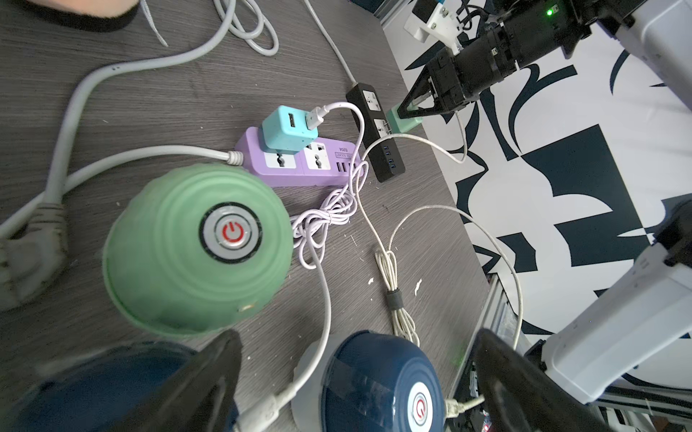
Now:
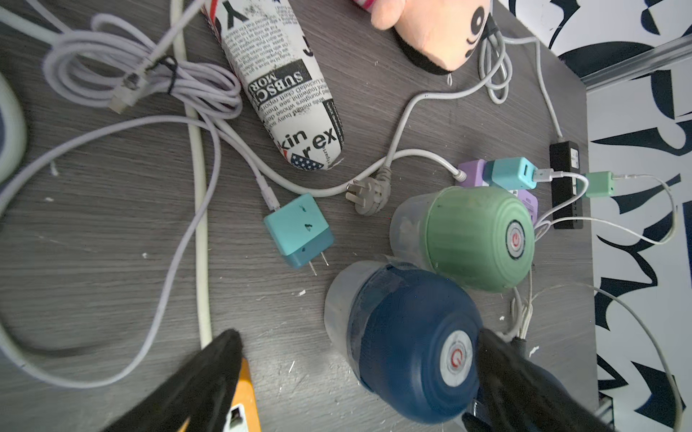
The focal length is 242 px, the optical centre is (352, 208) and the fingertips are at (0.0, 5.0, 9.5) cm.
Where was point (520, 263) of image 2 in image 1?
[257, 262]
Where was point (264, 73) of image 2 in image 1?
out of view
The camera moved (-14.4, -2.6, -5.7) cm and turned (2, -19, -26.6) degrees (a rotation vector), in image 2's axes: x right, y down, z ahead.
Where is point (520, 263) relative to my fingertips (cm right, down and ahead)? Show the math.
In image 1: (257, 262)
Lens distortion: small
Without the rotation = (257, 262) rotated by (-2, 19, 26.6) degrees = (324, 239)
Disparity in x = 324 - 520 = -196 px
Pixels from centre = 324 - 352 = -28 px
Depth = (focal length · move right - pixels from centre · move ahead) / disparity = (242 · (-14.4) - (-28) · (-5.7)) / (-196) = (-3484.8 - 159.6) / (-196) = -3644.4 / (-196) = 18.6 cm
Right of the camera ≈ 12.9 cm
Down from the camera ≈ 4.0 cm
Offset = (right, down, depth) - fingertips = (12.9, 4.0, 18.6) - (0.0, 5.0, 9.5) = (12.9, -1.0, 9.1) cm
Would the fingertips close on that exact spot? no
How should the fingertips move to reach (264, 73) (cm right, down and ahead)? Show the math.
In image 1: out of view, so can't triangulate
Estimated depth ≈ 16.8 cm
Right of the camera ≈ -6.1 cm
Down from the camera ≈ -8.7 cm
Offset = (right, down, depth) - fingertips = (-6.1, -8.7, 16.8) - (0.0, 5.0, 9.5) = (-6.1, -13.7, 7.3) cm
Would the fingertips close on that exact spot? no
